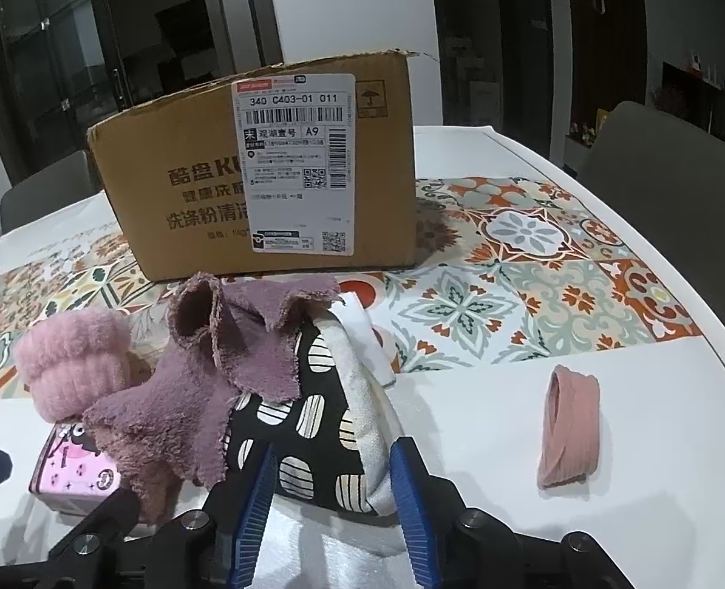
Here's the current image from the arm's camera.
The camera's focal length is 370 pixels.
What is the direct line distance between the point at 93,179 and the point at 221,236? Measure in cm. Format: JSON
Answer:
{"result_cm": 72.5}
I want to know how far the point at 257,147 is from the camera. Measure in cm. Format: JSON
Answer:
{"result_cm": 21.5}
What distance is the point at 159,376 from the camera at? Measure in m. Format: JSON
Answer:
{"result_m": 0.158}
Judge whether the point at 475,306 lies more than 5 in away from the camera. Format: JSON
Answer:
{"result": true}
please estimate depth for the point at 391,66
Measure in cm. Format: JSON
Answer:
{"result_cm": 18.2}
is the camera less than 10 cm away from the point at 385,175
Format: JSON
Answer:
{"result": false}
